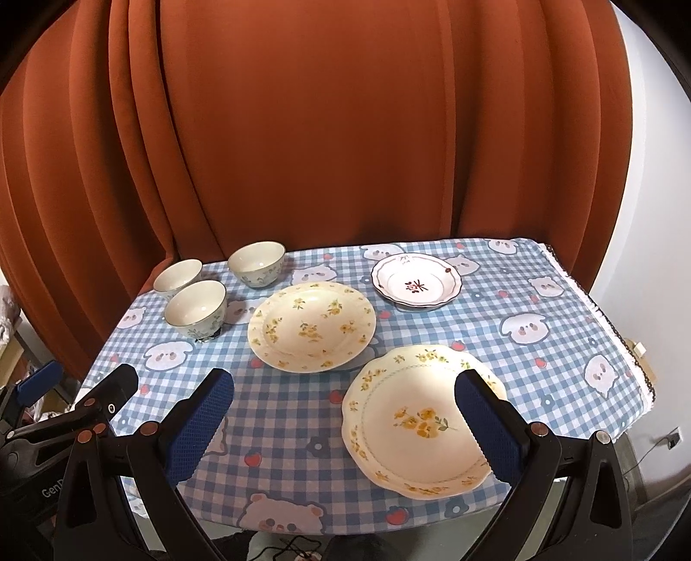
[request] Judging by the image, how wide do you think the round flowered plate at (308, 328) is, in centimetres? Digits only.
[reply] 20.3
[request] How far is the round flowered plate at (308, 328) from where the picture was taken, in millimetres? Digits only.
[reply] 447
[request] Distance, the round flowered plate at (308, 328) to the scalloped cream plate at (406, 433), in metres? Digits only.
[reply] 0.238
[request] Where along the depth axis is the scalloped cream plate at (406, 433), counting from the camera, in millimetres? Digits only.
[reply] 290
